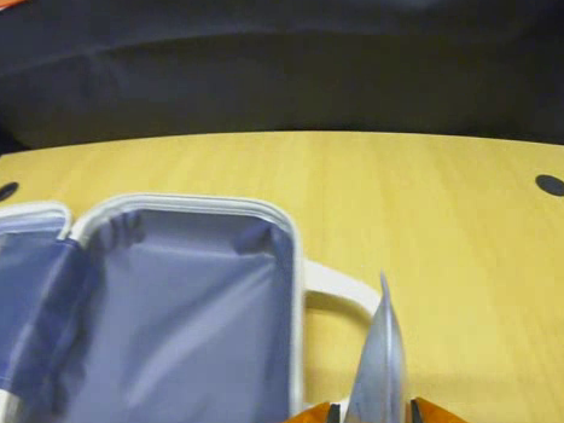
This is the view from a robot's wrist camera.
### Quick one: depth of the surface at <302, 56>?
Approx. 20.1 inches.

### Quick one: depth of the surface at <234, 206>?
Approx. 13.8 inches.

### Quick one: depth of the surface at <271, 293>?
Approx. 13.0 inches.

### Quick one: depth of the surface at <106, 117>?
Approx. 23.4 inches.

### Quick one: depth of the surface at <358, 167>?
Approx. 20.2 inches.

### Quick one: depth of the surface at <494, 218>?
Approx. 16.2 inches.

